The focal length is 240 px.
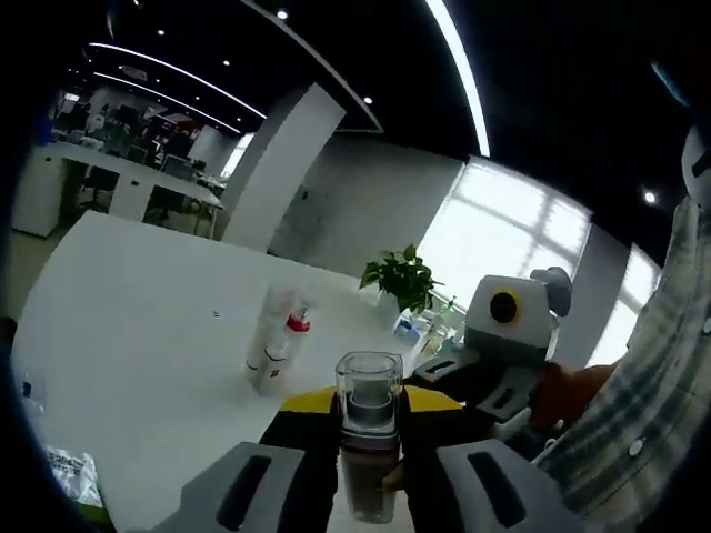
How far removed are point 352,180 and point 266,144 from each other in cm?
138.9

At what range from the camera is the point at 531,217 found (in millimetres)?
2060

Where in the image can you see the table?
[133,322]

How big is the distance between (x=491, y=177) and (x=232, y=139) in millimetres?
6236

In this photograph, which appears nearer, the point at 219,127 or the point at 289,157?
the point at 289,157

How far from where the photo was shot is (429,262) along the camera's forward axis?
101.49 inches

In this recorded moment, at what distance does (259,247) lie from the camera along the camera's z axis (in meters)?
2.750

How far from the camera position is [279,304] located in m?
0.321

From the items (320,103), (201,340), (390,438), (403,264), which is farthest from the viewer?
(320,103)

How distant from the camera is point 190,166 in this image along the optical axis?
2.243 m

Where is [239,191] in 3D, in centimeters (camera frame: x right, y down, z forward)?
(-144.0, -101.8, 224.8)

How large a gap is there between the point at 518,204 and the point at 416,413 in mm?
2821

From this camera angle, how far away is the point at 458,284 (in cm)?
239.0

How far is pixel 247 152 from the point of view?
2341 mm

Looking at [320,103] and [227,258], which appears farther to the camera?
[320,103]

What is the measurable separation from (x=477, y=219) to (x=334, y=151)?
2.516 metres

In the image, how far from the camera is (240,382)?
32.2 centimetres

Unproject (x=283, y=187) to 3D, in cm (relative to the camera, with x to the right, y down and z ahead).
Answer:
(-100.0, -114.3, 256.7)
